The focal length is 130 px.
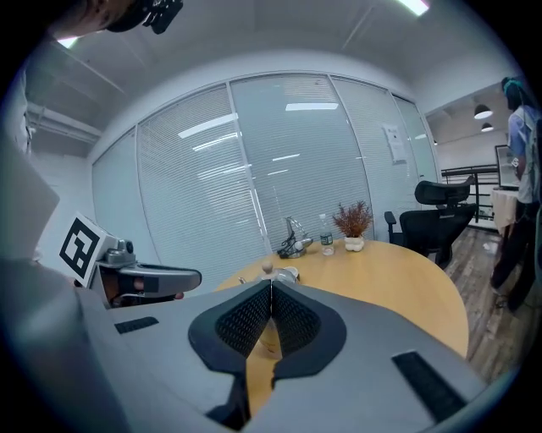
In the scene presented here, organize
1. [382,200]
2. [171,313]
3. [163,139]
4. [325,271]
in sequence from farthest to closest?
[382,200] > [163,139] > [325,271] > [171,313]

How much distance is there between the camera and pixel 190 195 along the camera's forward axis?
944mm

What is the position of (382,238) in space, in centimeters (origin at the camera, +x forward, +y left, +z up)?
(109.7, -117.9, -22.5)

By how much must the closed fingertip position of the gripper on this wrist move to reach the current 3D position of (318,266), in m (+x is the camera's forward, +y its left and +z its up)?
(0.466, -0.237, -0.184)

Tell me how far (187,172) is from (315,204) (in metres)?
1.099

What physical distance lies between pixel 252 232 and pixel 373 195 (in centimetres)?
120.5

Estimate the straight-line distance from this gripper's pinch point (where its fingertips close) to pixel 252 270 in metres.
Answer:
0.688

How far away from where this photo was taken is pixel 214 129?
2.976 feet

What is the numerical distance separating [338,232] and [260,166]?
2.841 ft

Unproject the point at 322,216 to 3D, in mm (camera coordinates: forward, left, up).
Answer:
(638, -265, 9)

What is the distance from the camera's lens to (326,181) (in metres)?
1.009

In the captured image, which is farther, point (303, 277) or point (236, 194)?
point (236, 194)

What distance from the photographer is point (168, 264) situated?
973mm

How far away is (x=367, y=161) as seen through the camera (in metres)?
1.020

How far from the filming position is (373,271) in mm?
402

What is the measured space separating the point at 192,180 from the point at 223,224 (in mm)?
452

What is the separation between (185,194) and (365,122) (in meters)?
1.895

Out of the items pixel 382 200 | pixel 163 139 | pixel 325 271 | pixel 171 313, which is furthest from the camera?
pixel 382 200

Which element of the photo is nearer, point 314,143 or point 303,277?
point 303,277

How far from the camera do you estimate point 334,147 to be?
0.986 m

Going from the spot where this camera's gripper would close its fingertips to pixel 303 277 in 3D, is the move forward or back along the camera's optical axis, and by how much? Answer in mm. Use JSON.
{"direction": "forward", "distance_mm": 418}

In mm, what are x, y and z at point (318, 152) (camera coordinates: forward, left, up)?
(982, -398, 553)

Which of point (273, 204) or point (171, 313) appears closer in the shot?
point (171, 313)

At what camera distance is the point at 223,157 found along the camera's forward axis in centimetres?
93.8

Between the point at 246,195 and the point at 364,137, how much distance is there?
1.304m

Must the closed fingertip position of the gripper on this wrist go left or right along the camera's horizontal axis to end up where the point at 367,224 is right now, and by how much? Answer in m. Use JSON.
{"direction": "right", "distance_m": 0.476}

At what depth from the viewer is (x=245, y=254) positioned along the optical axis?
1026mm
